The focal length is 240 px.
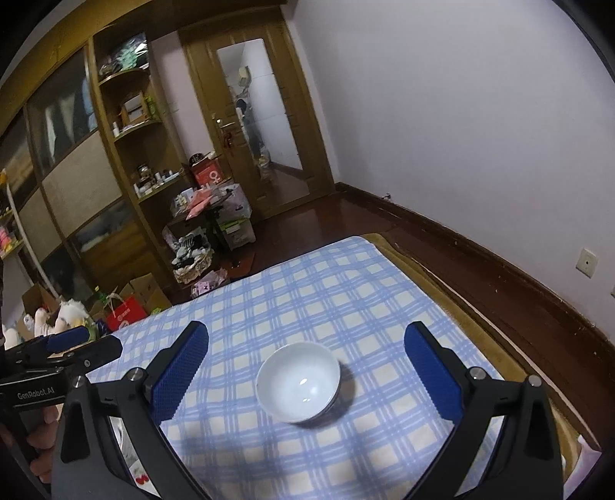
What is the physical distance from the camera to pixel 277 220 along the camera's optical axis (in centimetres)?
207.1

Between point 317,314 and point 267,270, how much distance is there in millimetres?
214

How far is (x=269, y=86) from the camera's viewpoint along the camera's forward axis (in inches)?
65.30

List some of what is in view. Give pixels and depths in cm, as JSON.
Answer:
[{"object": "small white bowl", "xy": [298, 387], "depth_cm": 29.6}, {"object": "blue checked cloth", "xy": [308, 300], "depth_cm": 44.6}]

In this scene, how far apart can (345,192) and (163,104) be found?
1762 millimetres

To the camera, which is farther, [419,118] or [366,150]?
[366,150]

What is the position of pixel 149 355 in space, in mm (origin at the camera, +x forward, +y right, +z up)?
(422, -361, -230)

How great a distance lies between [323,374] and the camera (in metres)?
0.286

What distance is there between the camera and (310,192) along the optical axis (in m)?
2.189

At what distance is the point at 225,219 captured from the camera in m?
1.597

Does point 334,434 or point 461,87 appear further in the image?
point 461,87

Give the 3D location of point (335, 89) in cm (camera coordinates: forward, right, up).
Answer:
(147.4, 21.8, 126.5)

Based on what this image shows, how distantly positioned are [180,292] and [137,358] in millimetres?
1094

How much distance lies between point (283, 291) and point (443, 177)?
99.1cm

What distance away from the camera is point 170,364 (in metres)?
0.071

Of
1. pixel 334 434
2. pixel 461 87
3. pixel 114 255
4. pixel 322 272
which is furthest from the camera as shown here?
pixel 114 255

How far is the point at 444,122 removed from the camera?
31.66 inches

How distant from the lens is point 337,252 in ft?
1.872
